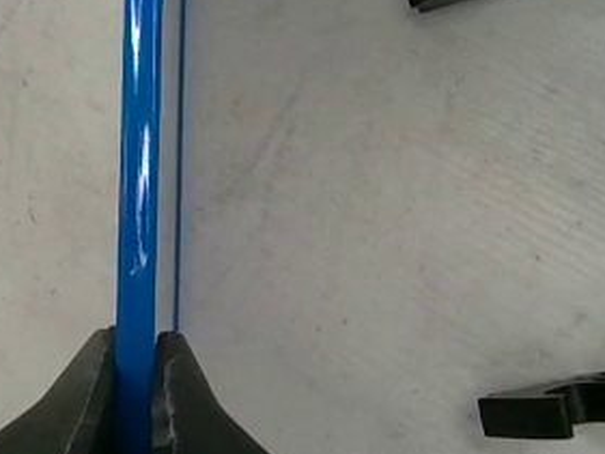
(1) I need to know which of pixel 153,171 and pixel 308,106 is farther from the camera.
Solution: Pixel 308,106.
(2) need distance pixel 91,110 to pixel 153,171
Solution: 0.231 metres.
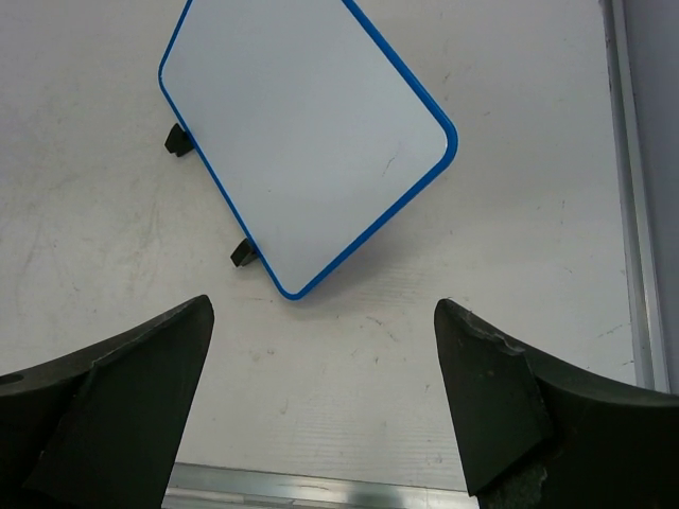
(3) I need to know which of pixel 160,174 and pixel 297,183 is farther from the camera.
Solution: Pixel 160,174.
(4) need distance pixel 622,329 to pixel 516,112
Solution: 0.233 metres.
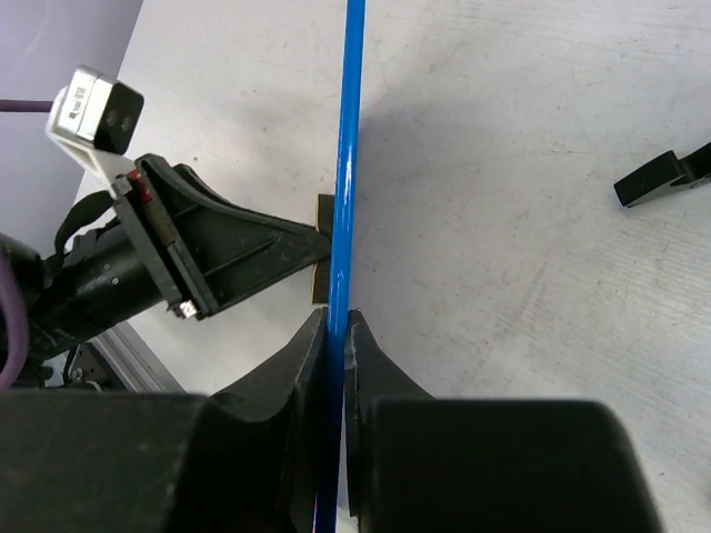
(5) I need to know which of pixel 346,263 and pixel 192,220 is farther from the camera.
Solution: Pixel 192,220.
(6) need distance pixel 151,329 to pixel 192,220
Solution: 0.277 metres.
